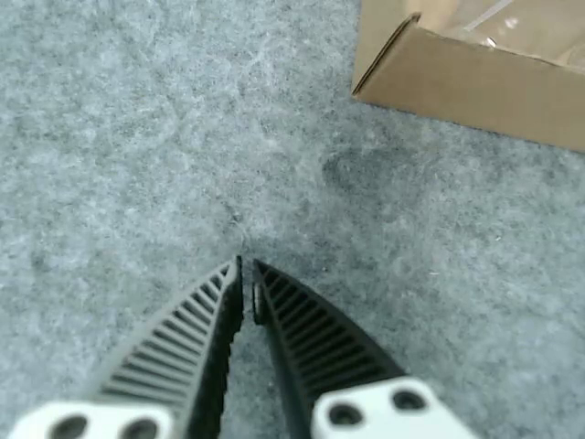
**What depth does the camera see pixel column 159, row 172 at (cm)? Round it.**
15 centimetres

**Estimate the distance between the camera and pixel column 29, row 378. Report lengths in cm. Round it.**
14 centimetres

**Estimate the real-world distance between pixel column 159, row 172 and pixel column 157, row 22. Report lengths in cm. Round it.**
6 centimetres

**How far is pixel column 220, row 41 from me, looking through this camera (cm)? Round it.**
17 centimetres

**Taking depth into account, what's the distance between pixel column 29, row 378 and pixel column 220, row 41 (cm)? Round it.**
14 centimetres

**how far away is pixel column 458, row 171 from the camera in this shot
Report lengths in cm. Round it.**
17 centimetres

**How far does pixel column 398, row 227 lie from the point of view of this shot (cm)? Round it.**
16 centimetres

